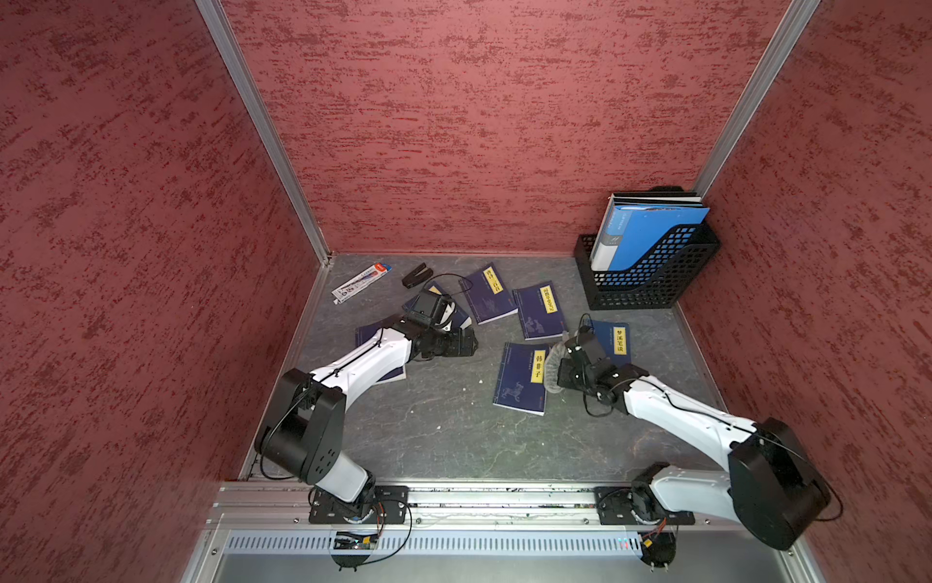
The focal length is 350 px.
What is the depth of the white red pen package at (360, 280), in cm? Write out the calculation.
Physical size ≈ 20.6 cm
Opposite edges: (333, 298), (387, 263)
Size in pixels = √((387 - 333)² + (298 - 263)²) = 64 px
Distance = focal length · physical size / size in pixels = 350 · 20.6 / 64 = 112.7 cm
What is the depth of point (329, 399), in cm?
44.9
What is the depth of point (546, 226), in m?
1.16
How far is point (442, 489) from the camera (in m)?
0.79
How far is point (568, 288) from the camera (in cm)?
114.9
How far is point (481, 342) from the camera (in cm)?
101.8
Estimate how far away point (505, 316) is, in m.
1.07
